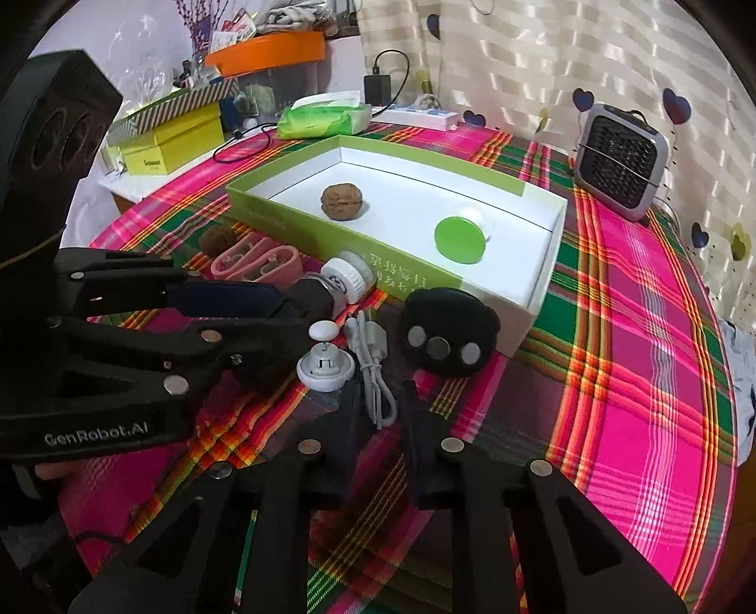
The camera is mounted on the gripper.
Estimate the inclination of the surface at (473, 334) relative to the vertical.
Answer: 36 degrees.
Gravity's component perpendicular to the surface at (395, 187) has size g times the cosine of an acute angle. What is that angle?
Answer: 1 degree.
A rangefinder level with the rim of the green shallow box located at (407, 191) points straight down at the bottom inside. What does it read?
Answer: 0.03 metres.
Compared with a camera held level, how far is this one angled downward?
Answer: 49 degrees.
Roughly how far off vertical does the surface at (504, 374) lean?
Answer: 90 degrees.
